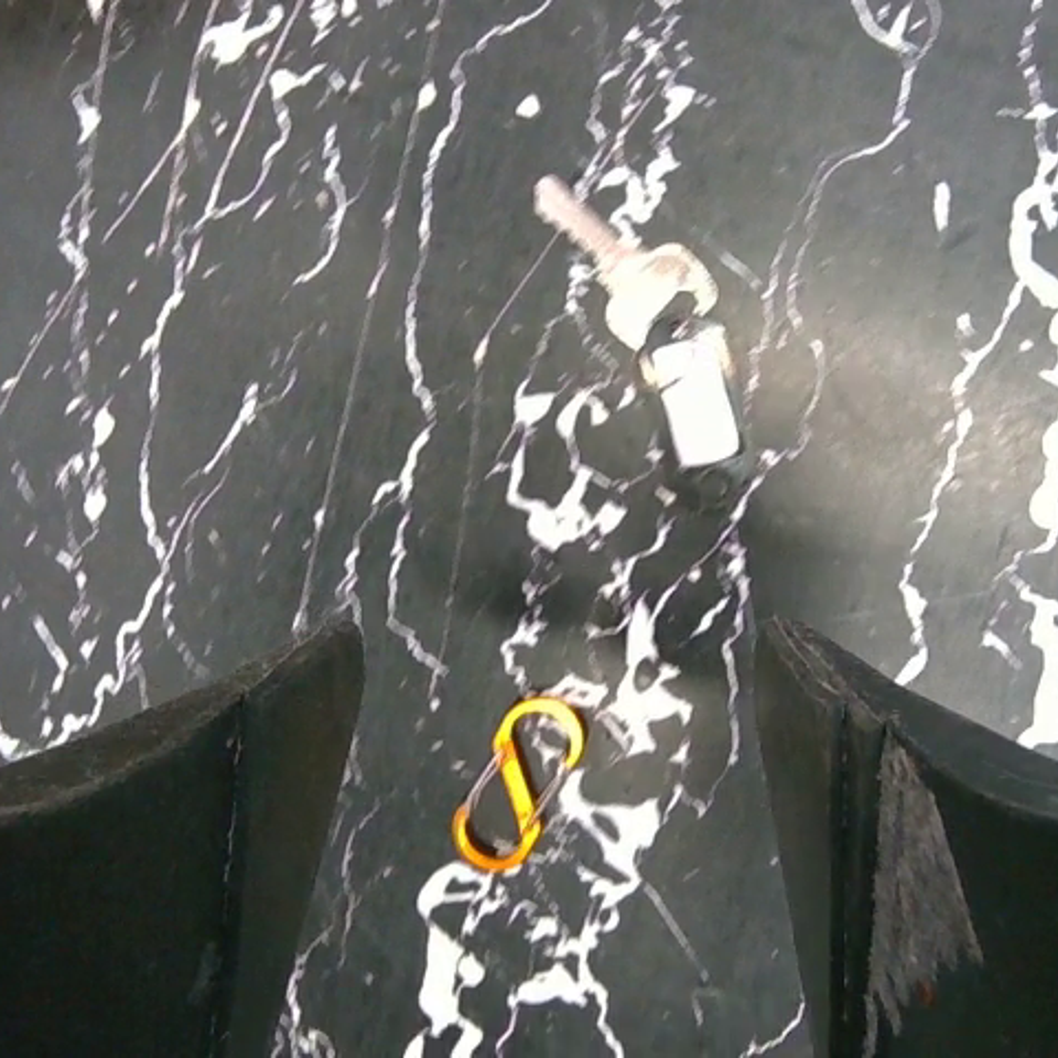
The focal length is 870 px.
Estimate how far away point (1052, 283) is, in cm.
19.8
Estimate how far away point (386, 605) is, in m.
0.23
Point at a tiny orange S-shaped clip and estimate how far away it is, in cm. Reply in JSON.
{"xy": [505, 765], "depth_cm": 22.7}
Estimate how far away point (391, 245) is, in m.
0.22
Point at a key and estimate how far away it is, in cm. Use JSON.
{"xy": [638, 276], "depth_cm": 21.3}
